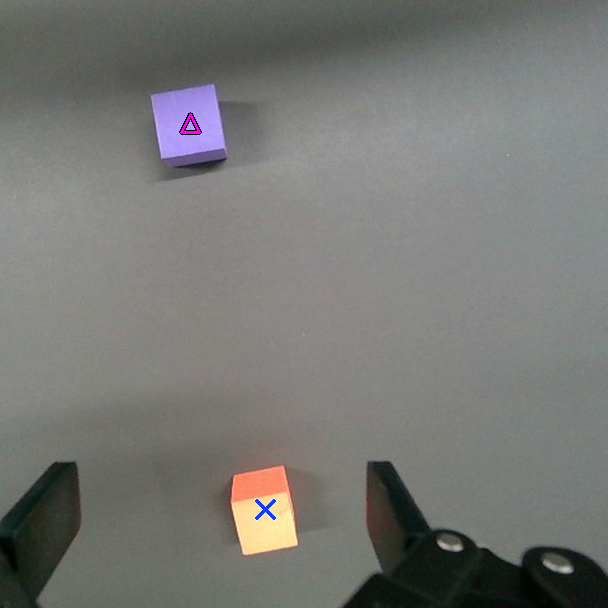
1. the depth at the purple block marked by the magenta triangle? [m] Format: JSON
{"answer_m": 0.464}
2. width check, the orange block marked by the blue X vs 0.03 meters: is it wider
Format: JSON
{"answer": true}
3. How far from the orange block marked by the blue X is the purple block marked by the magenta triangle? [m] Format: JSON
{"answer_m": 0.400}
